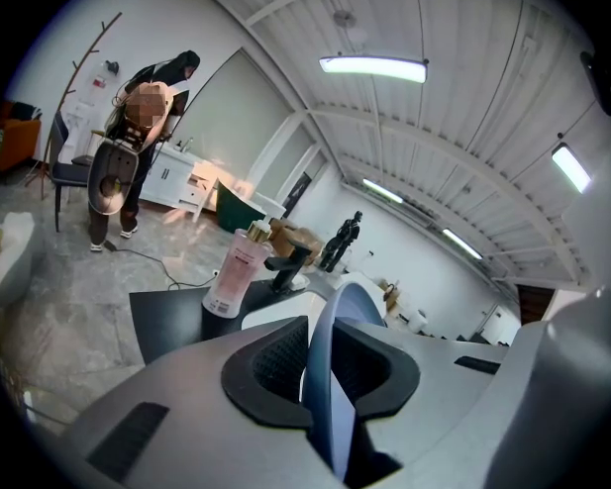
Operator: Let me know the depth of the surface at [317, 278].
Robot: Its depth is about 817 mm.
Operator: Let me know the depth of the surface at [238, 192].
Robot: Its depth is about 2738 mm.
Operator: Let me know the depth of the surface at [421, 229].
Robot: Its depth is about 3518 mm.
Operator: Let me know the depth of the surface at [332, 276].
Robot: Its depth is about 3475 mm.
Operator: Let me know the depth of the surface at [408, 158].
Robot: Its depth is about 2183 mm.
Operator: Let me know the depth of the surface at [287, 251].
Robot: Its depth is about 2680 mm.
